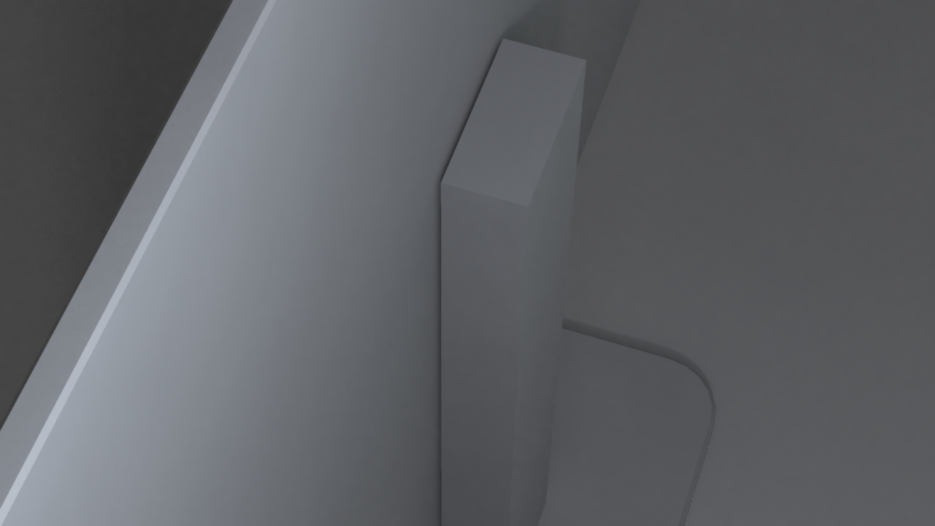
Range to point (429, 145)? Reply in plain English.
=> Seen from the camera, point (429, 145) lies at a depth of 52.4 cm.
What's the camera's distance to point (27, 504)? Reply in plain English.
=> Measured from the camera, point (27, 504) is 31.0 cm away.
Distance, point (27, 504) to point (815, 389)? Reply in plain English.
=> A string stretched from point (27, 504) to point (815, 389) would measure 56.7 cm.
